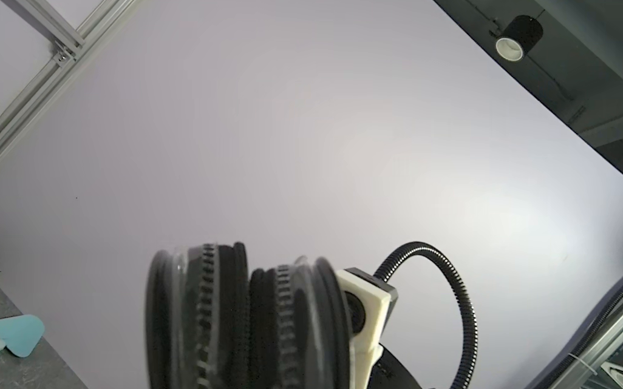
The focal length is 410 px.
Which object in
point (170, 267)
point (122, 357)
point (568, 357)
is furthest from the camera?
point (568, 357)

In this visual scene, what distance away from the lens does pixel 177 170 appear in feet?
2.437

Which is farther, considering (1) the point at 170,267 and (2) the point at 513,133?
(2) the point at 513,133

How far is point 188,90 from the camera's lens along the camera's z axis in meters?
0.766

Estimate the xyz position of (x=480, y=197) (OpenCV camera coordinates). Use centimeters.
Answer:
(28.7, 0.9, 78.5)

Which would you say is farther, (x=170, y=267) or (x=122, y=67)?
(x=122, y=67)

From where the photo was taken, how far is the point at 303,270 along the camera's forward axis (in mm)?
73

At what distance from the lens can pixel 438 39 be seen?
32.18 inches

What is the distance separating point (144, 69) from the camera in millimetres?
763

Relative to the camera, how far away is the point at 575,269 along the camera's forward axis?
78.1 centimetres

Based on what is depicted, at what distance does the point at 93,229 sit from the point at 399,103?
606 millimetres

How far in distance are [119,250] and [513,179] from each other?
716 millimetres

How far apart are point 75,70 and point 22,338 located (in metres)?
0.473

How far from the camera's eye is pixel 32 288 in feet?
2.224

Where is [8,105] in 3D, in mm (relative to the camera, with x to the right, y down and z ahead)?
(-570, -158, 696)

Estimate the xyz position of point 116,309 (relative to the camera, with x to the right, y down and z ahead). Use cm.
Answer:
(-35.9, 19.9, 69.2)

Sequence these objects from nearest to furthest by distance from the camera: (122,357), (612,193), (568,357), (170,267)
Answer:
(170,267), (122,357), (568,357), (612,193)

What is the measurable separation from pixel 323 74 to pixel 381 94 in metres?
0.110

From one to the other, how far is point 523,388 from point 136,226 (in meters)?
0.730

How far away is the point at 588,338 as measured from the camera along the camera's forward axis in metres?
0.742

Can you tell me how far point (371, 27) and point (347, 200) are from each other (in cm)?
30.5

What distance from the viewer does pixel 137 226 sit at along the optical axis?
0.720 m

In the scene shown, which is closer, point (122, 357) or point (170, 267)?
point (170, 267)
